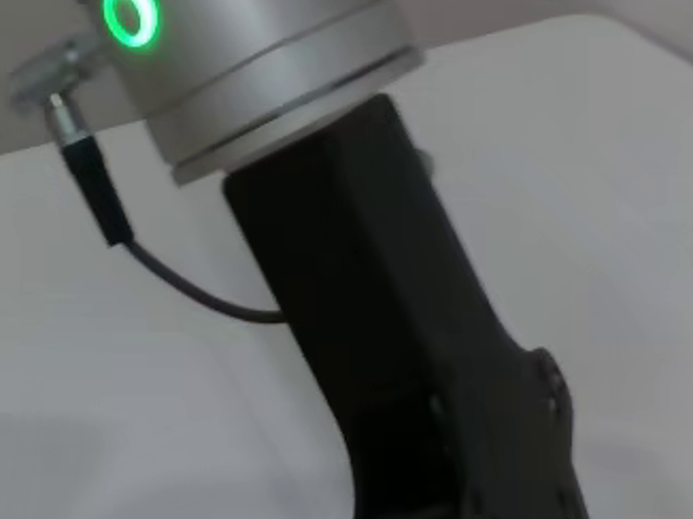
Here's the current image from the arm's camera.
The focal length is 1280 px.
The z-distance from the camera to pixel (305, 415) is 540 mm.
The z-distance from the camera to pixel (317, 515) is 491 mm.
The z-distance from the camera to pixel (147, 473) is 520 mm.
The z-distance from the camera to pixel (489, 273) is 597 mm.
The z-distance from the camera to pixel (215, 509) is 499 mm.
The z-distance from the camera to pixel (49, 296) is 628 mm.
